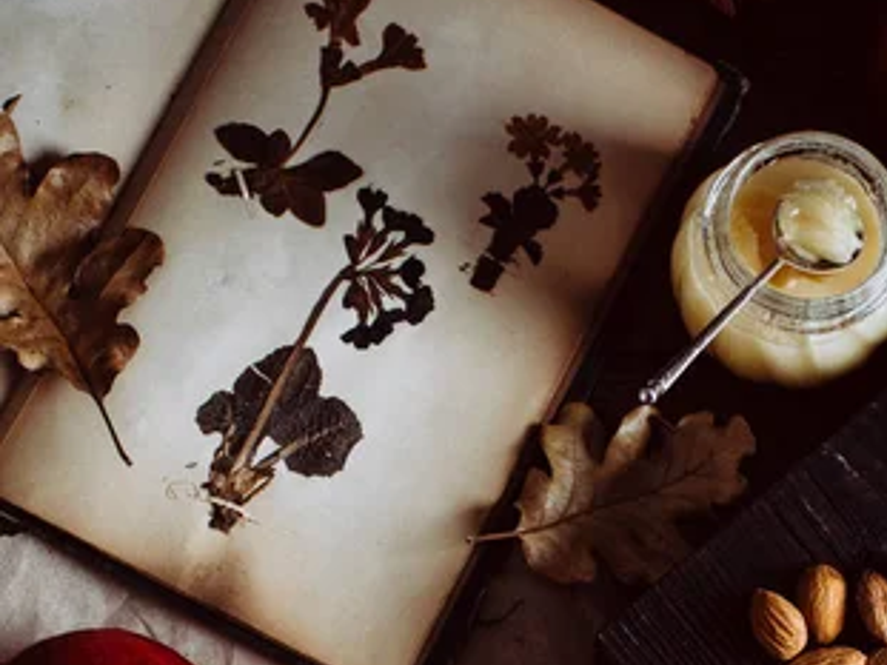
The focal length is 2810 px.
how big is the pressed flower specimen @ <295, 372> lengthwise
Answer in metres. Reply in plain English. The maximum extent of the pressed flower specimen @ <295, 372> is roughly 0.104m.
